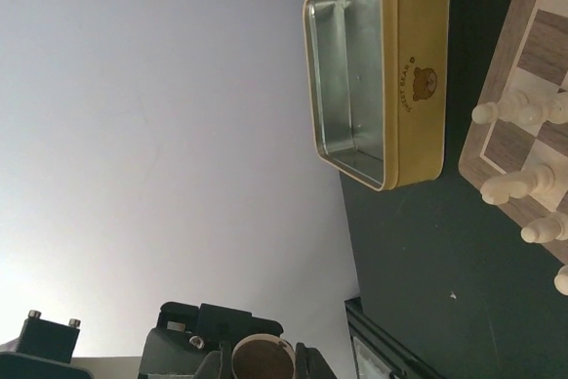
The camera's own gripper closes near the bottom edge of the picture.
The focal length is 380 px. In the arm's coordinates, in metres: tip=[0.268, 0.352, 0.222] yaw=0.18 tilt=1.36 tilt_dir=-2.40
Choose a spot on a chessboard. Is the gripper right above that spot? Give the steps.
Chessboard: pixel (530, 61)
Spot straight below the gripper: right of the image
Offset right in the image ~ -0.130 m
Offset up in the image ~ -0.030 m
Image right, in the arm's axes = (cos(yaw), sin(yaw)) = (cos(0.18), sin(0.18)) = (0.984, 0.179)
Image up, in the arm's axes = (-sin(yaw), cos(yaw)) = (-0.179, 0.984)
Move = offset right * image right + offset up * image up = -0.130 * (0.984, 0.179) + (-0.030) * (-0.179, 0.984) = (-0.123, -0.053) m
Target = tip + move = (0.268, 0.352) + (-0.123, -0.053) = (0.145, 0.299) m
Length of the move = sqrt((-0.123)**2 + (-0.053)**2) = 0.134 m
Lined up (within 0.02 m)? 0.134 >= 0.02, so no
